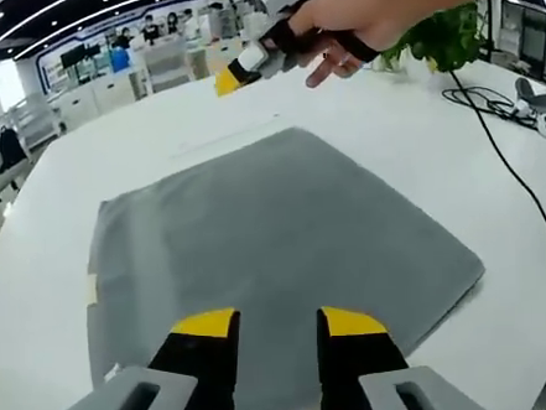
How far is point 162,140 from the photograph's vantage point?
1.670ft

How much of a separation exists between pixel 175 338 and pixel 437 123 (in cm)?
54.9

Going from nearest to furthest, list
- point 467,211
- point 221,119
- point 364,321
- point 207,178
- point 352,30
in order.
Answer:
point 364,321 → point 352,30 → point 467,211 → point 207,178 → point 221,119

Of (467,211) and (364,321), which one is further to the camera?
(467,211)

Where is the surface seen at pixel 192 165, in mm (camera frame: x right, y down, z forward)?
(-130, -62, 407)

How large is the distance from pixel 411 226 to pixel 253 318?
185mm

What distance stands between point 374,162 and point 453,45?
1.685ft

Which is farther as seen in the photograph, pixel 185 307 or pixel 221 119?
pixel 221 119

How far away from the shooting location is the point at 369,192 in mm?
302

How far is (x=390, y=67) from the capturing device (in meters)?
0.65

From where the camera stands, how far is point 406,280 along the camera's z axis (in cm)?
20.7

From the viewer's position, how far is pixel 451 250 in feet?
0.71

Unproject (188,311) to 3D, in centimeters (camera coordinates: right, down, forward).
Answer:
(-7.6, 9.6, 21.4)

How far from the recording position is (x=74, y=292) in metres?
0.23

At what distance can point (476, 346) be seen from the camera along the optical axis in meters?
0.14

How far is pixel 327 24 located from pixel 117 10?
271.38 inches

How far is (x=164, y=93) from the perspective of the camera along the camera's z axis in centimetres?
86.0

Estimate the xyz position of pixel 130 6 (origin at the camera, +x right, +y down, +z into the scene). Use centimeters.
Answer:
(-343.1, -450.0, 412.7)

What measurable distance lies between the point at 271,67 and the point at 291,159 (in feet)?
0.50

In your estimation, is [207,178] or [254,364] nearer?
[254,364]

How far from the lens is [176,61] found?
2.19 m

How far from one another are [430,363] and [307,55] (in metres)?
0.32

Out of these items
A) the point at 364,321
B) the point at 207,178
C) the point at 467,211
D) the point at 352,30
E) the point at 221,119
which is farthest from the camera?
the point at 221,119
